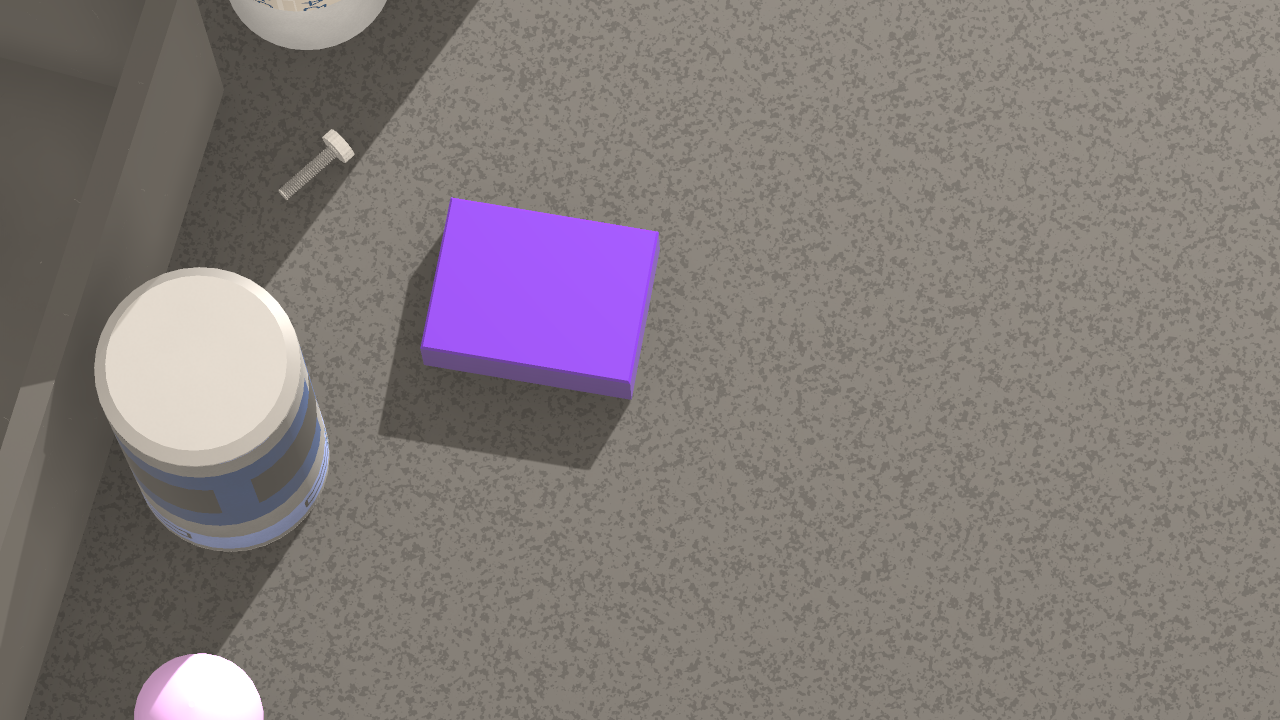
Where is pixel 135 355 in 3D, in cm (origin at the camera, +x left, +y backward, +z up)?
(16.1, -161.8, 0.1)

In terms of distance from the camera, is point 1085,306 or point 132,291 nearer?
point 132,291

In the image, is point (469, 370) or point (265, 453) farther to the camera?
point (469, 370)

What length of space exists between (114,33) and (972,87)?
298 millimetres

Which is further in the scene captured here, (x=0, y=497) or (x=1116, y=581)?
(x=1116, y=581)

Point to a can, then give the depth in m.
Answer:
[213, 408], 1.613 m

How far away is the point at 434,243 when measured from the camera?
69.07 inches

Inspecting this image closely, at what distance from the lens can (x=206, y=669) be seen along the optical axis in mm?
1676

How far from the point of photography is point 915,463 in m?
1.729

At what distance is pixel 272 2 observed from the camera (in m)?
1.731

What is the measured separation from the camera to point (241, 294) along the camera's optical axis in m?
1.623

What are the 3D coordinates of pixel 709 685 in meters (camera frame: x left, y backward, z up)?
(-0.023, -1.709, -0.109)

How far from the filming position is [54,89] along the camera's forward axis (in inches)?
69.68

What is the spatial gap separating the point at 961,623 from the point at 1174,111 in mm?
197

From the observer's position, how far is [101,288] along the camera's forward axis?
5.424ft

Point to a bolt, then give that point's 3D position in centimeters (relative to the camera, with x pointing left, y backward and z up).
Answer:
[319, 162], at (11.1, -175.5, 6.8)

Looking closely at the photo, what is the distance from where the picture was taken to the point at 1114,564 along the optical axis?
1.718m

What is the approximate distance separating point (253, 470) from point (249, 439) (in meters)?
0.025

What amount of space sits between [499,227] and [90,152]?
14.8 centimetres
